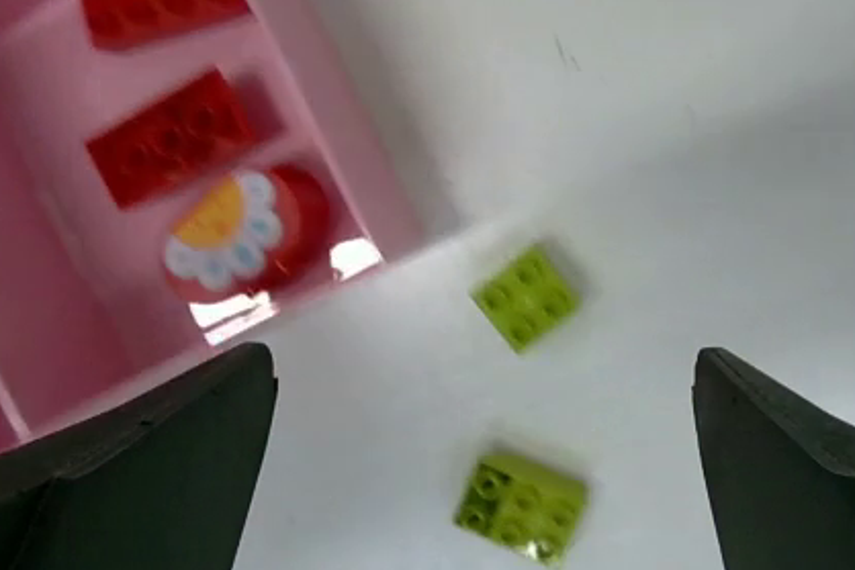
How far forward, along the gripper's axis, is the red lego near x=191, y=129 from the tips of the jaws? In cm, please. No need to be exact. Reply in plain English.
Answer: Along the gripper's pointing direction, the red lego near x=191, y=129 lies ahead of the fingertips by 16 centimeters.
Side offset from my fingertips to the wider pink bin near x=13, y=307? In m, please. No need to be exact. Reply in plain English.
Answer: The left/right gap between the gripper fingers and the wider pink bin near x=13, y=307 measures 0.18 meters left.
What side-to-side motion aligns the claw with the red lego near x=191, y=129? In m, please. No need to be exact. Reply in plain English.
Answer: Lining my fingers up with the red lego near x=191, y=129 takes a sideways move of 0.12 meters left.
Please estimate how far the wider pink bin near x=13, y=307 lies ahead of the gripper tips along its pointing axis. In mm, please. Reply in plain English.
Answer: Counting only the direction the gripper points, the wider pink bin near x=13, y=307 is ahead of the jaw tips by 97 millimeters.
